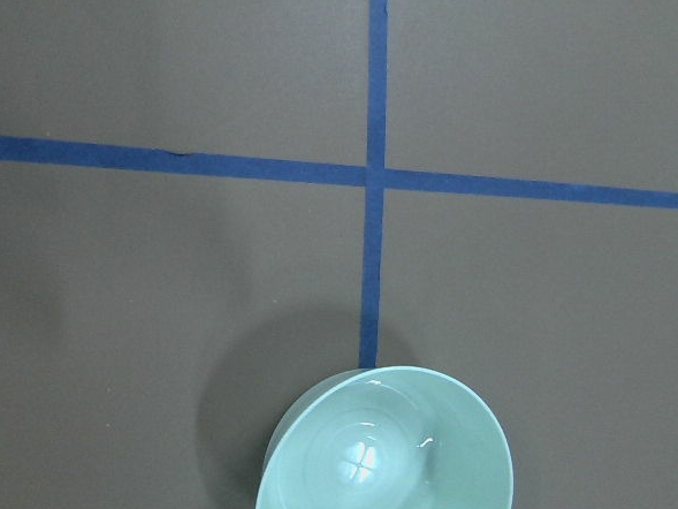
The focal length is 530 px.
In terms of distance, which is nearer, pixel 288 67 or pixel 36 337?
pixel 36 337

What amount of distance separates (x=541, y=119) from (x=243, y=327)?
0.644ft

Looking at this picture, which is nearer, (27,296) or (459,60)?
(27,296)

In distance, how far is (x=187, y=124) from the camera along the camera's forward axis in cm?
24.1

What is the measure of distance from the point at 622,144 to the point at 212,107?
0.767ft

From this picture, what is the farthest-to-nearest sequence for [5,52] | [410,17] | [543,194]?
[543,194] → [410,17] → [5,52]

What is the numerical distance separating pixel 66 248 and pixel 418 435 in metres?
0.190

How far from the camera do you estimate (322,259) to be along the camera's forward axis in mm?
263

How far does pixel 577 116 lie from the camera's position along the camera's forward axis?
0.995ft

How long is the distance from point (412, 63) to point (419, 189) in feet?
0.208

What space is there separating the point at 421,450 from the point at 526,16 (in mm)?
238

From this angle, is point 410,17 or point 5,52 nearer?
point 5,52

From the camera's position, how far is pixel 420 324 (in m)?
0.280

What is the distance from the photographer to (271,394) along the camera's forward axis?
0.257 meters

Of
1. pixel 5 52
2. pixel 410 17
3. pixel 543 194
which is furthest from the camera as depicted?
pixel 543 194

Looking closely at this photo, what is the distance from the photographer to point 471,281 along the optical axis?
0.943ft

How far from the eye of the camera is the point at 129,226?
23.6cm

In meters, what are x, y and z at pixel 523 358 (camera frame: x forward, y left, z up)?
(0.299, -0.103, -0.058)

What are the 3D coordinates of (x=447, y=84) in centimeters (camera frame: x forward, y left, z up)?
(27.9, -5.6, 8.8)

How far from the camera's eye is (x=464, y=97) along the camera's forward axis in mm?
282

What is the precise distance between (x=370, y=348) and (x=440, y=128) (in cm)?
11.9

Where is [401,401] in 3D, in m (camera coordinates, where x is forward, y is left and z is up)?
(0.269, -0.031, -0.074)

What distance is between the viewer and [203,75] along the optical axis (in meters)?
0.243
